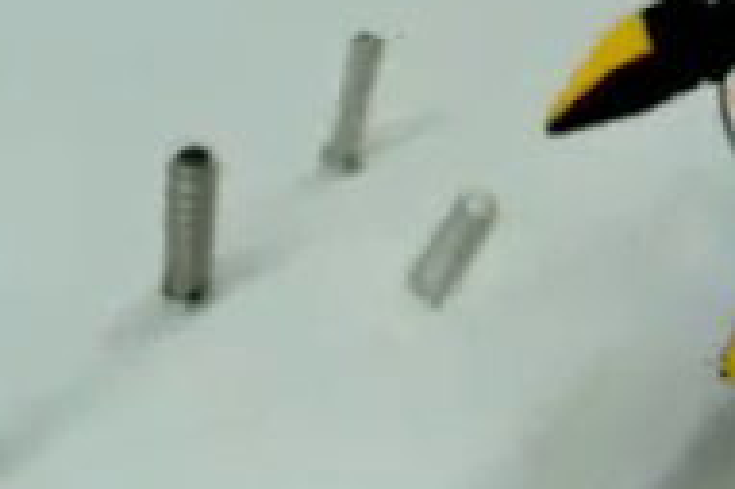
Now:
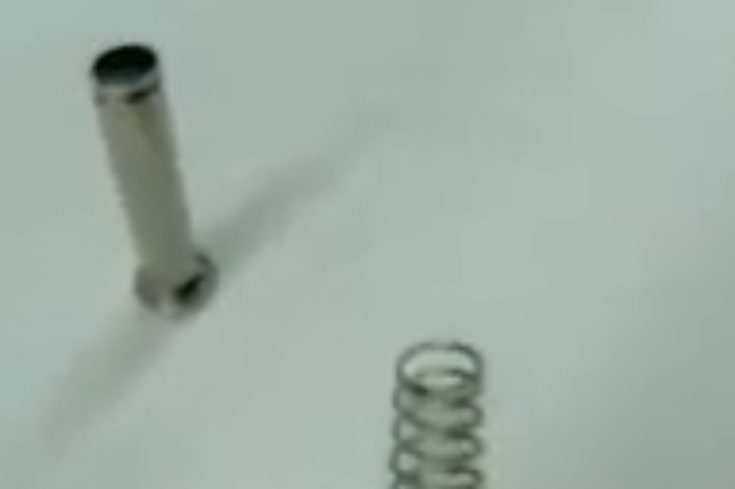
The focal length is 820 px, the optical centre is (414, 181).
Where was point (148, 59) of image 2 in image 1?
[375, 35]
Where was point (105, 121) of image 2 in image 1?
[349, 56]
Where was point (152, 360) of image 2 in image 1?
[323, 183]
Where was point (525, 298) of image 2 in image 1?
[509, 202]
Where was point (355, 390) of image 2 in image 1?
[421, 216]
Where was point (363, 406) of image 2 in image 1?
[424, 223]
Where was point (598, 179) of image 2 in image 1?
[557, 164]
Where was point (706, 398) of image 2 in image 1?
[591, 263]
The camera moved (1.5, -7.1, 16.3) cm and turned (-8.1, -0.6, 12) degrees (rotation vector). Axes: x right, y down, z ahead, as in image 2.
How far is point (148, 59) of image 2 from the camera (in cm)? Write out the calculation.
Match in image 1: (375, 35)
Lens distortion: too large to triangulate
Depth by eye ~ 12.3 cm
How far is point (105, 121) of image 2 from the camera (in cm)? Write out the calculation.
Match in image 1: (349, 56)
Lens distortion: too large to triangulate
Depth by eye ~ 12.4 cm
